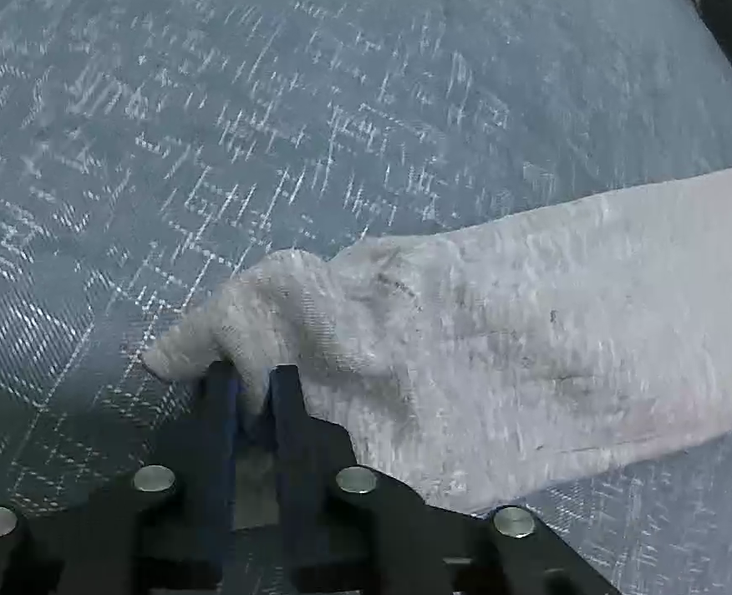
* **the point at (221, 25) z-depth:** 18.1 cm
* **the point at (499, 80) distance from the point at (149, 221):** 19.5 cm
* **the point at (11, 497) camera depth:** 10.0 cm
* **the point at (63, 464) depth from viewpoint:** 10.9 cm
